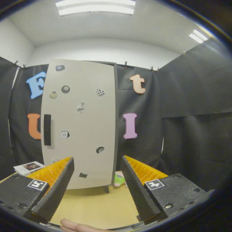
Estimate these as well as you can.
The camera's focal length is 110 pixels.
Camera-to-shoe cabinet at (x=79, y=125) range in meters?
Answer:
I'd estimate 0.389 m.
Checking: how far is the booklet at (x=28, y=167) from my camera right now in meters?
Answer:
0.495 m or so.
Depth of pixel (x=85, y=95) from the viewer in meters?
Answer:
Looks like 0.412 m.
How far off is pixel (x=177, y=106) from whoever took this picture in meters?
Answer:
0.996 m, roughly.
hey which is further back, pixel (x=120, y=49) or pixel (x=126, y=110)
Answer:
The more distant is pixel (x=120, y=49).
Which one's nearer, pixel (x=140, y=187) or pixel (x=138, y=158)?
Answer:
Pixel (x=140, y=187) is closer to the camera.
